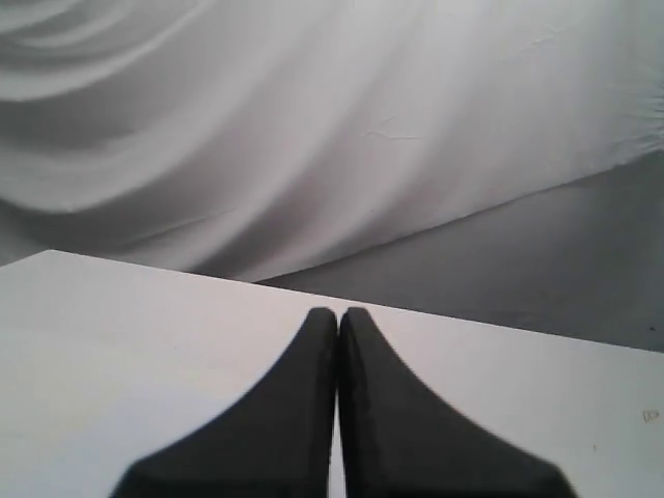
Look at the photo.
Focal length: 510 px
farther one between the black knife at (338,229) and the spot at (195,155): no black knife visible
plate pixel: not found
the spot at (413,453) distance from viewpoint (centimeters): 5.9
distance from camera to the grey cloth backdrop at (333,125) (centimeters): 101.0
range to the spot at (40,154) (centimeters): 132.5
